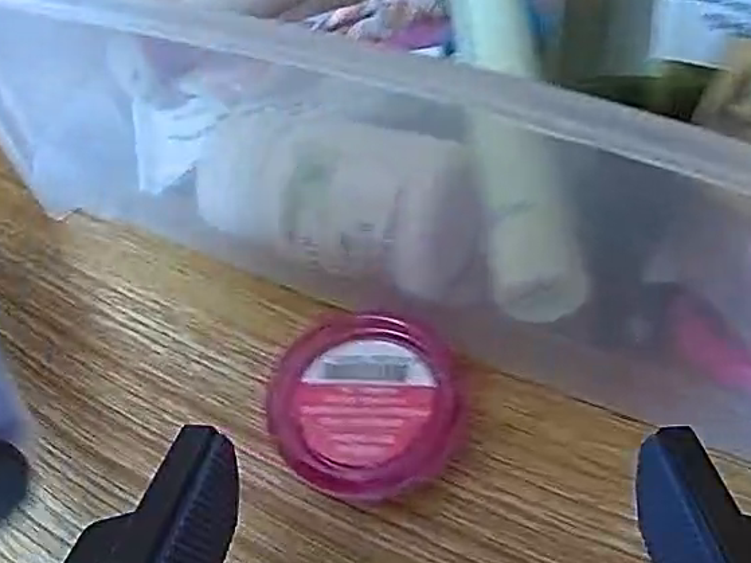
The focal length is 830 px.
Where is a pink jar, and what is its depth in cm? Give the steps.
Pixel: (368, 406)
Opposite edges: (265, 409), (469, 409)
Size in pixels = 469 - 265 = 204 px
Actual size ≈ 3.6 cm
Depth = focal length × actual size / size in pixels = 830 × 3.6 / 204 = 14.6 cm
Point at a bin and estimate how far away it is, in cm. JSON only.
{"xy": [718, 319], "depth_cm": 11.0}
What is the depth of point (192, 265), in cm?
18.0
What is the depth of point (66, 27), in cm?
12.2
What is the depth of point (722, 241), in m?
0.096
